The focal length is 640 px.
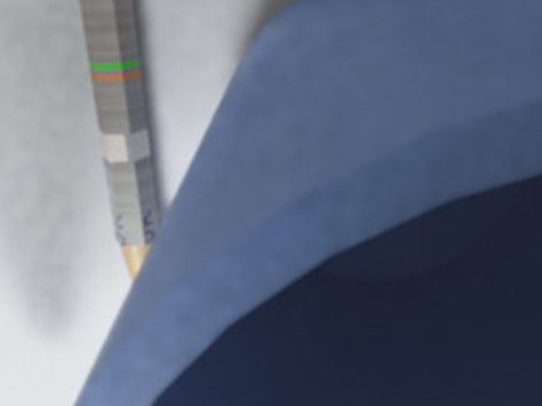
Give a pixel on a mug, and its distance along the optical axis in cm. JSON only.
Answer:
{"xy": [478, 353], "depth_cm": 11.4}

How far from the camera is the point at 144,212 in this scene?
140mm

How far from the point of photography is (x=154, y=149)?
144mm

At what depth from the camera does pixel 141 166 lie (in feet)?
0.45

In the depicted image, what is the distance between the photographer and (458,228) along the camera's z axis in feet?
0.47

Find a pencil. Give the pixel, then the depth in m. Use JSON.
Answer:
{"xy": [110, 35], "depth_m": 0.126}
